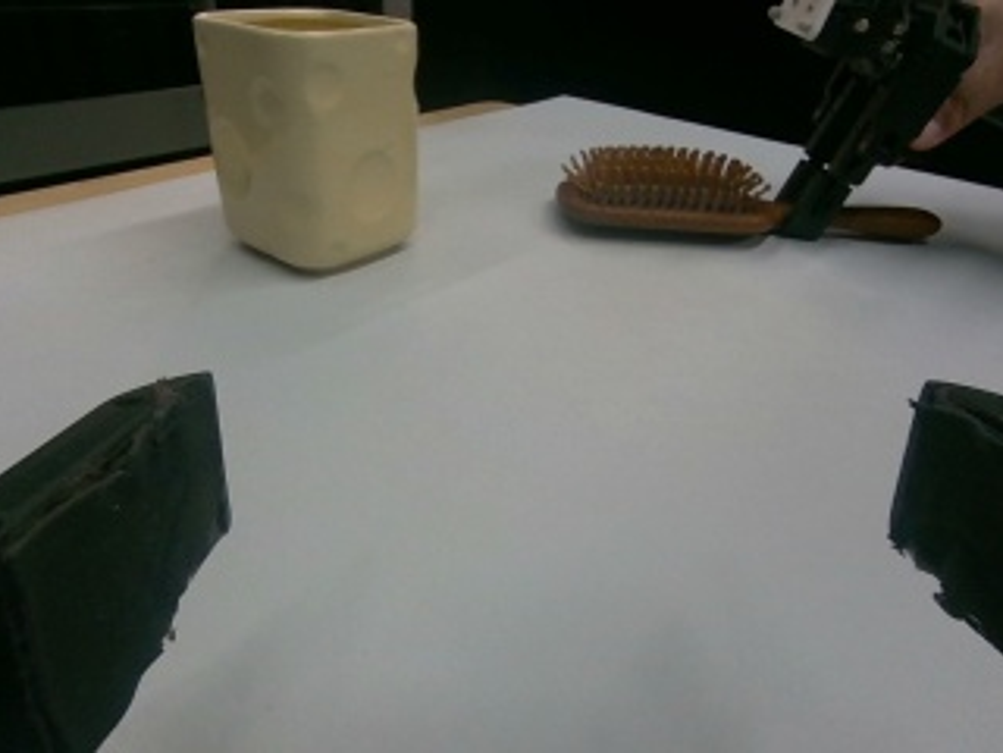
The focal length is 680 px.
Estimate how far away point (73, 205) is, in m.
0.402
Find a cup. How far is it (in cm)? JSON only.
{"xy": [308, 70], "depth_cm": 28.3}
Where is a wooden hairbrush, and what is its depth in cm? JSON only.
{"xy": [672, 189], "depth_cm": 41.1}
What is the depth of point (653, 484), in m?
0.226
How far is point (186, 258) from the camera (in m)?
0.349
